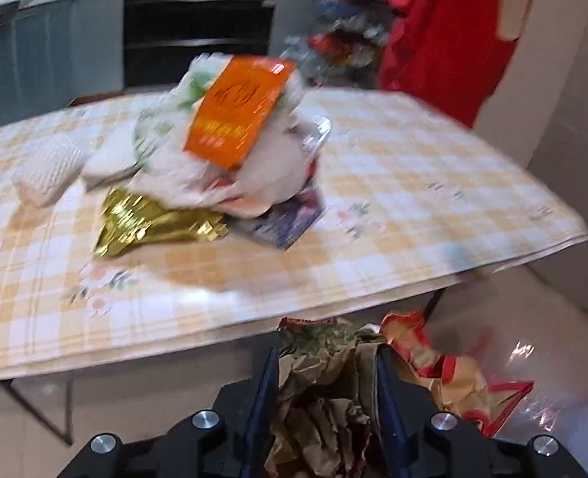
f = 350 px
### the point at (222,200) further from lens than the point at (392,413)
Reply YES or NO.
YES

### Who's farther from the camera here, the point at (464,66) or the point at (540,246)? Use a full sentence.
Of the point at (464,66) and the point at (540,246), the one with the larger depth is the point at (464,66).

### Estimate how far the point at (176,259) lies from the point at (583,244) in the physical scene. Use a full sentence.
The distance of the point at (583,244) from the point at (176,259) is about 129.6 cm.

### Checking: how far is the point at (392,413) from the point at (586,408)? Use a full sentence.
The real-world distance between the point at (392,413) and the point at (586,408) is approximately 116.6 cm.

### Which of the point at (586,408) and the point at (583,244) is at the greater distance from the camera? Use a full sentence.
Given the point at (586,408) and the point at (583,244), the farther one from the lens is the point at (583,244).

